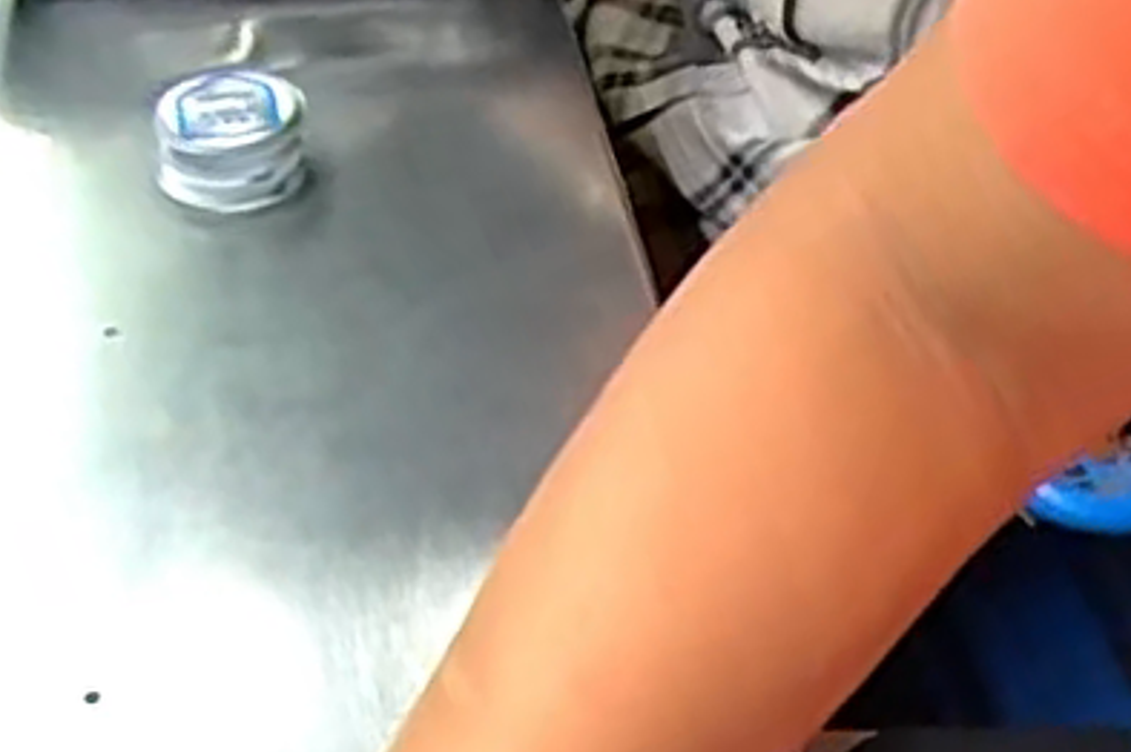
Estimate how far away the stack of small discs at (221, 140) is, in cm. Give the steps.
Edges: (155, 138), (303, 138)
Actual size ≈ 5.3 cm
Apparent size = 303 - 155 = 148 px
Focal length ≈ 1640 px
Distance = focal length · actual size / apparent size = 1640 · 5.3 / 148 = 58.7 cm
